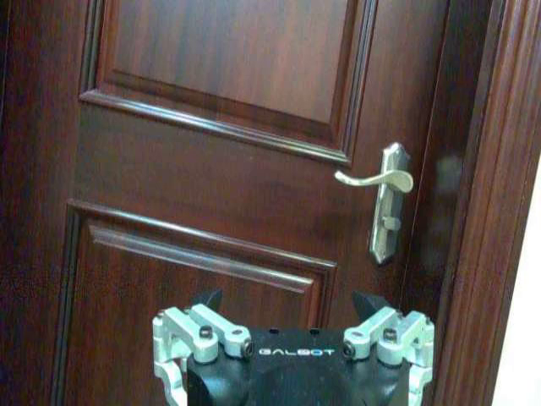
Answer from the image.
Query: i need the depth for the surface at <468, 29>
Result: About 37.8 centimeters.
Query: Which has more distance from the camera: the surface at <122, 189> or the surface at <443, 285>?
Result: The surface at <122, 189>.
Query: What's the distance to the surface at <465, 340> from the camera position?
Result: About 34.1 centimeters.
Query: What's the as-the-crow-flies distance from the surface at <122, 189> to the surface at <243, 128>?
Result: About 21.0 centimeters.
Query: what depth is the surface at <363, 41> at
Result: About 43.2 centimeters.
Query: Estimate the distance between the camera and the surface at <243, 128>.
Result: About 43.7 centimeters.
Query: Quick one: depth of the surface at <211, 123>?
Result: About 43.5 centimeters.
